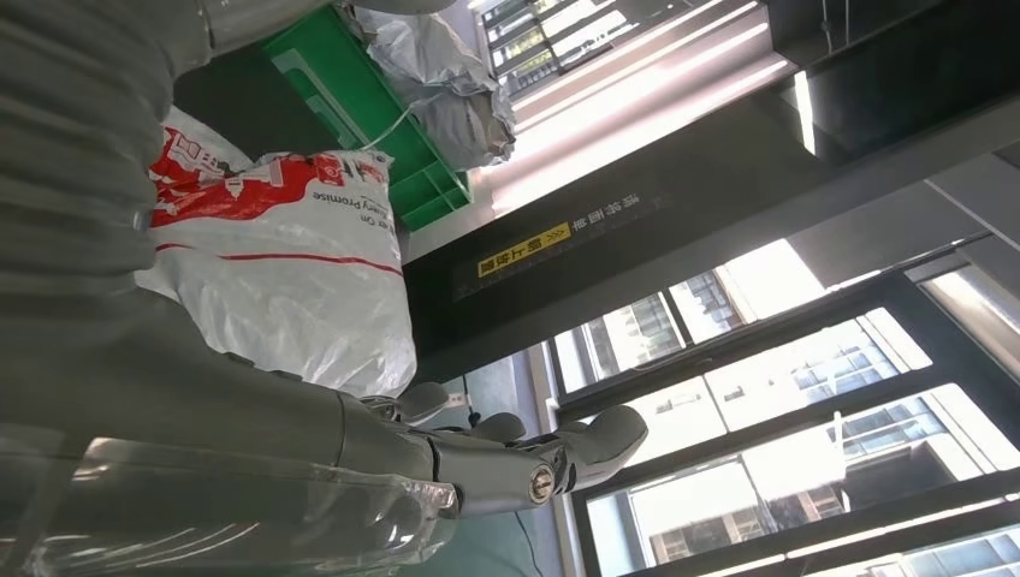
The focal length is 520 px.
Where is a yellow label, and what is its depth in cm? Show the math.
Location: (557, 233)
Opposite edges: (478, 271), (569, 229)
Apparent span = sqrt((569 - 478)**2 + (271 - 229)**2) = 100 px
Real span ~ 9.4 cm
Depth = focal length * real span / apparent span = 520 * 9.4 / 100 = 48.9 cm
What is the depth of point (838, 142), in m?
0.389
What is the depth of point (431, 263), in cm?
53.3
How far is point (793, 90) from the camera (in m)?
0.436
